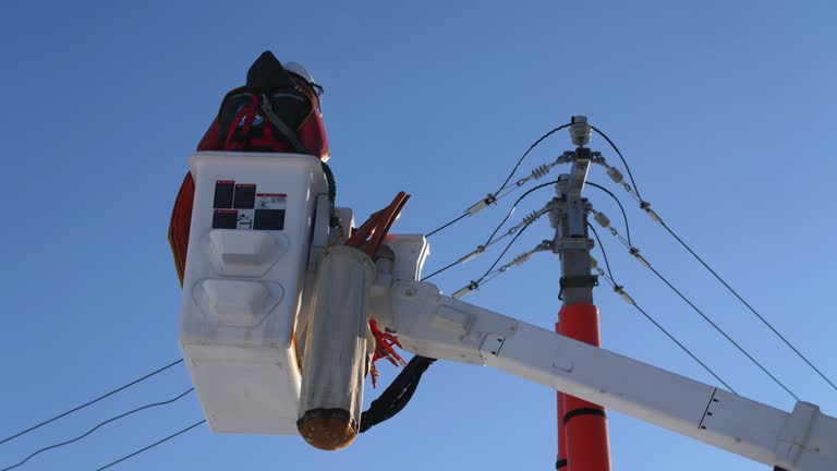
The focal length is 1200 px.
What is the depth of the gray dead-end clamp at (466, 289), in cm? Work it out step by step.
Opposite edges: (454, 297), (478, 282)
Actual span ≈ 21.9 cm
Span in the image = sqrt((478 - 454)^2 + (297 - 282)^2) = 28 px
Distance from the camera = focal length * actual span / span in the image = 1200 * 21.9 / 28 = 938.6 cm
